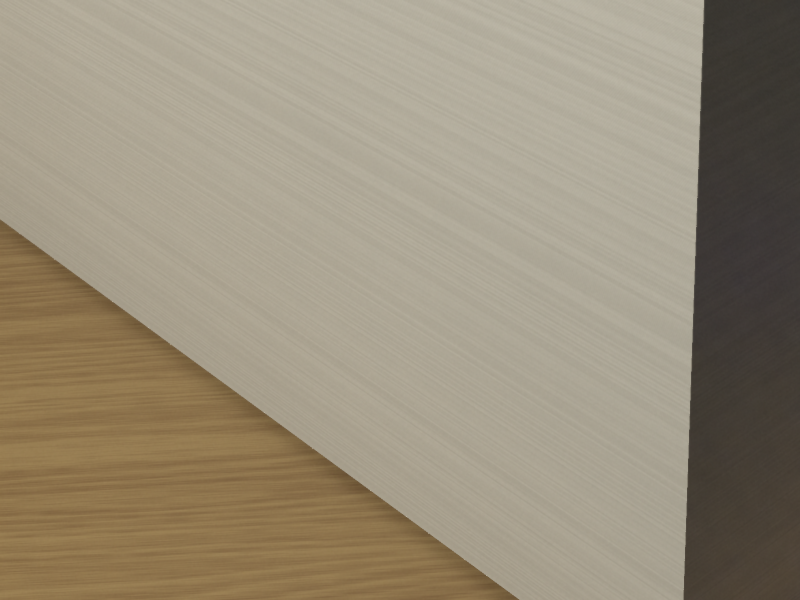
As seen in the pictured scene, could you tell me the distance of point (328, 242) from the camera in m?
0.401

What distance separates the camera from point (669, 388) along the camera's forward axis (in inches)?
13.00

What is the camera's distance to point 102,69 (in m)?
0.448

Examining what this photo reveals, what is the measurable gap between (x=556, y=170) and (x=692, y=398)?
46mm

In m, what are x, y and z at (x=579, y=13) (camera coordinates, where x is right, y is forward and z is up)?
(0.029, 0.306, 0.046)

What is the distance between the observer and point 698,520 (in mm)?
347

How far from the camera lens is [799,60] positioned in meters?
0.306

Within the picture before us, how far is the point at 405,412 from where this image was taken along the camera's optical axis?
40.6 centimetres

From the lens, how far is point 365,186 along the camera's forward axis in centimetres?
37.9

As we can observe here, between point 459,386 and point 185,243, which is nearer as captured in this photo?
point 459,386

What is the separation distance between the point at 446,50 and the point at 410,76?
14mm

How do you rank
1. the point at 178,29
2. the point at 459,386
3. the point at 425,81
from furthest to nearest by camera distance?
the point at 178,29, the point at 459,386, the point at 425,81

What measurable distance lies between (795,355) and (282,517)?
0.454 ft

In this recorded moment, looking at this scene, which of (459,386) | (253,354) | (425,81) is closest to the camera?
(425,81)

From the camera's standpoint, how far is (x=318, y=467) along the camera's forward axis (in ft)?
1.464

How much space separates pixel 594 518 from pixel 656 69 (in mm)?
105

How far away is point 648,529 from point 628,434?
21 millimetres

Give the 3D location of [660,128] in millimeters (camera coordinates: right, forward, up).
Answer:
(42, 303, 28)

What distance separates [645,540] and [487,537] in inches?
2.12

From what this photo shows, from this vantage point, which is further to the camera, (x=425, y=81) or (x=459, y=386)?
(x=459, y=386)

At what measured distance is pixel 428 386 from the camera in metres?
0.394

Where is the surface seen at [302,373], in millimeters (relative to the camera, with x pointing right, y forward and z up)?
(-23, 436, -17)

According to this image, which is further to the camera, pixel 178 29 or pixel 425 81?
pixel 178 29
